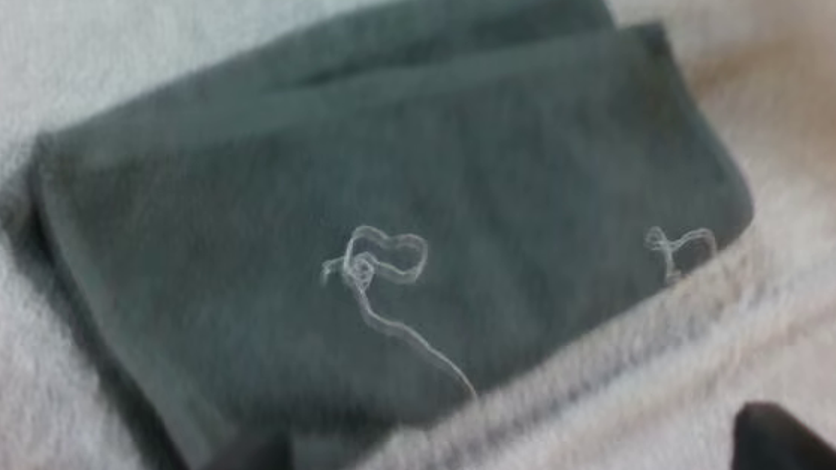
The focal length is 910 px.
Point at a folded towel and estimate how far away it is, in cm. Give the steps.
Pixel: (394, 205)
Edges: (319, 24), (471, 392)
Span in the image = sqrt((471 - 319)**2 + (392 - 24)**2) = 398 px
True span ~ 14.4 cm
Distance = focal length * true span / span in the image = 910 * 14.4 / 398 = 32.9 cm
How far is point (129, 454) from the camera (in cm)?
24.7
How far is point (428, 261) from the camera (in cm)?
32.4
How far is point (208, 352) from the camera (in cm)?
26.7
